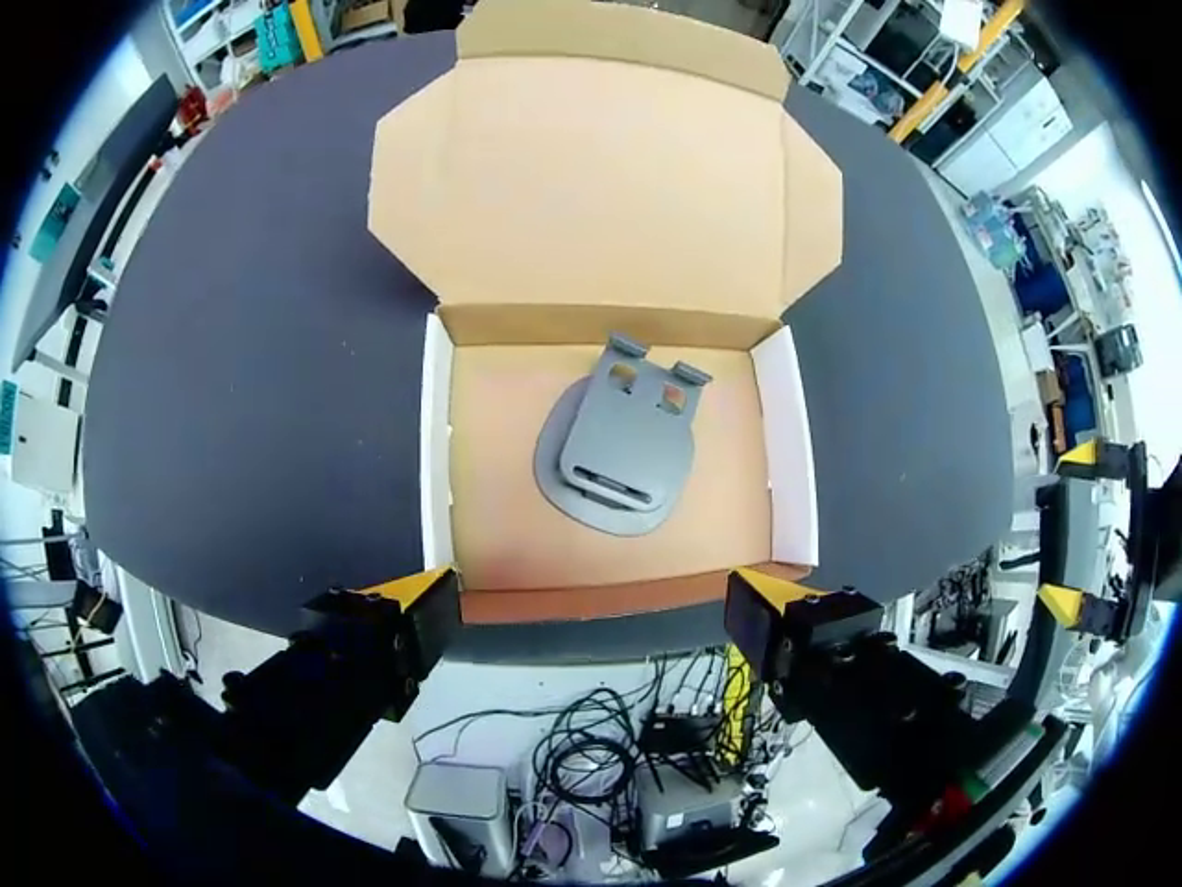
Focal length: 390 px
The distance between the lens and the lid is 162 millimeters.
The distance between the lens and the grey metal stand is 190 millimeters.
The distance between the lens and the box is 199 millimeters.
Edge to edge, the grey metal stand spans 80 millimeters.
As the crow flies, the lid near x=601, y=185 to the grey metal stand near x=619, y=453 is 134 millimeters.
